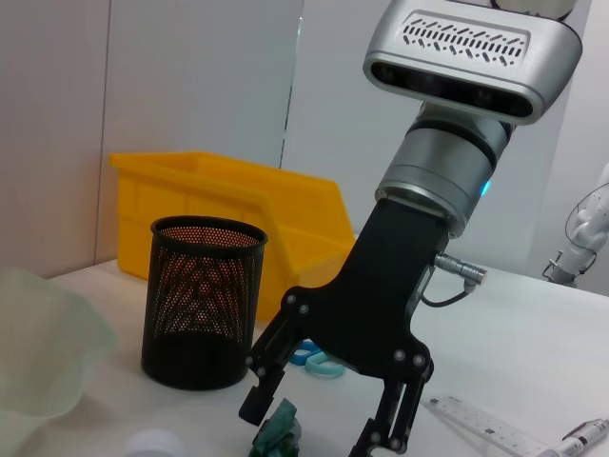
Judging by eye, the yellow bin @ (229,199) is 51.1 cm from the camera.
Looking through the camera, the surface at (596,117) is about 220.8 cm away.
The distance between the lens and the surface at (510,202) is 84.2 cm.
In this image, the depth of the surface at (548,372) is roughly 51.8 cm.
Measured from the camera, the surface at (193,364) is 39.8 cm away.
From the viewpoint of this photo, the surface at (522,335) is 60.0 cm away.
Relative to the camera, the surface at (533,406) sits at a depth of 45.3 cm.
